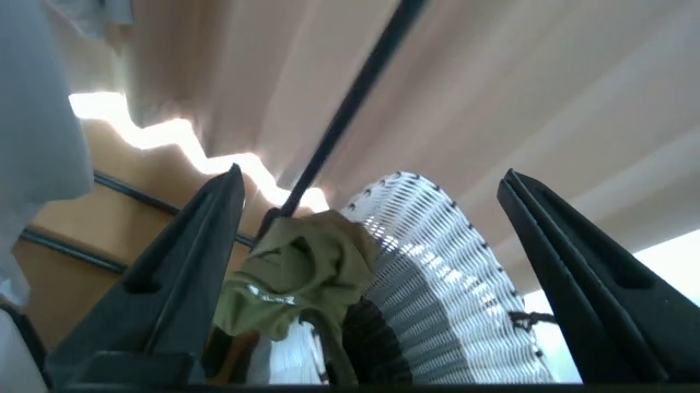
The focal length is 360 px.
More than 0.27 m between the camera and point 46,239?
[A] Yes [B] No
[A] Yes
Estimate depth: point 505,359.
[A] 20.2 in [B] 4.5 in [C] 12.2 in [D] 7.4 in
[A] 20.2 in
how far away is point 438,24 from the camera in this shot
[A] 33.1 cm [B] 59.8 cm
[B] 59.8 cm
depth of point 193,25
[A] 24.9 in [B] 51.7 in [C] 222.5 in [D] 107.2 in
[A] 24.9 in
